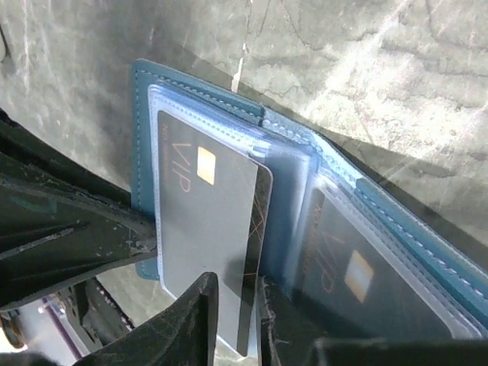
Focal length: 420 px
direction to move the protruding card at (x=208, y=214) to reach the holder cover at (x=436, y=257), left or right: right
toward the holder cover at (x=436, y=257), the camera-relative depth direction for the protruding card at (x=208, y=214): closer
